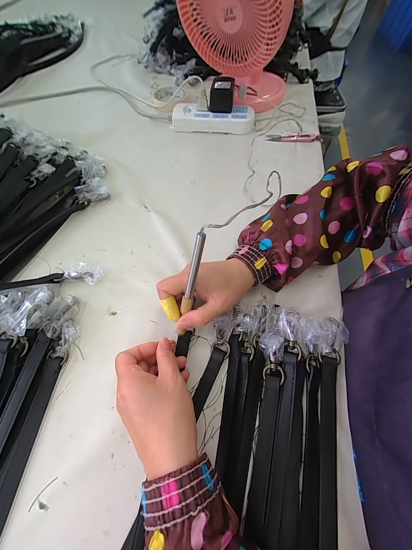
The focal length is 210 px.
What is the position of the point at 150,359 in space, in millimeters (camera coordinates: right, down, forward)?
(-64, 96, 238)

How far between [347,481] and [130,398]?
8.63 inches

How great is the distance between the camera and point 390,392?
0.550 feet

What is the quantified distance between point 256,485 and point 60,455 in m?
0.20

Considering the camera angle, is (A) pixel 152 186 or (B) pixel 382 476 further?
(A) pixel 152 186

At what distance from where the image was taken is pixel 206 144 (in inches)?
19.44

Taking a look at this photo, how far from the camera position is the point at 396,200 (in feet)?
0.81

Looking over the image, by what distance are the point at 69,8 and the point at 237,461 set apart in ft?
5.15

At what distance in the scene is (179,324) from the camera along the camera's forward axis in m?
0.23

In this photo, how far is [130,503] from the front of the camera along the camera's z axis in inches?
7.70

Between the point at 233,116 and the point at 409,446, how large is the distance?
1.882 ft

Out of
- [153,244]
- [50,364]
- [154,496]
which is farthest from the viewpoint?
[153,244]

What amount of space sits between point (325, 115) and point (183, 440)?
1490 mm

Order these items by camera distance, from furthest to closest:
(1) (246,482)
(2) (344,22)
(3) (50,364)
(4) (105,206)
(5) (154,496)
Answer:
1. (2) (344,22)
2. (4) (105,206)
3. (3) (50,364)
4. (1) (246,482)
5. (5) (154,496)

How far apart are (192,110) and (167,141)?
0.09m

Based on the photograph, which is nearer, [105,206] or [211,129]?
[105,206]

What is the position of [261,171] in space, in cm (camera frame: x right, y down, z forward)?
(11.0, -20.5, 41.4)

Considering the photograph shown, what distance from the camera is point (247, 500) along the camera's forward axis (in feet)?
0.64

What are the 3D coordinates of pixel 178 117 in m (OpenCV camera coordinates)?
(-0.062, -0.352, 0.468)

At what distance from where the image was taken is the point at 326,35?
81.5 cm

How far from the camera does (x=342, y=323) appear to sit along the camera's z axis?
0.25 meters

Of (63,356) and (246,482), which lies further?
(63,356)

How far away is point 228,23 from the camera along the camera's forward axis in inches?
16.08
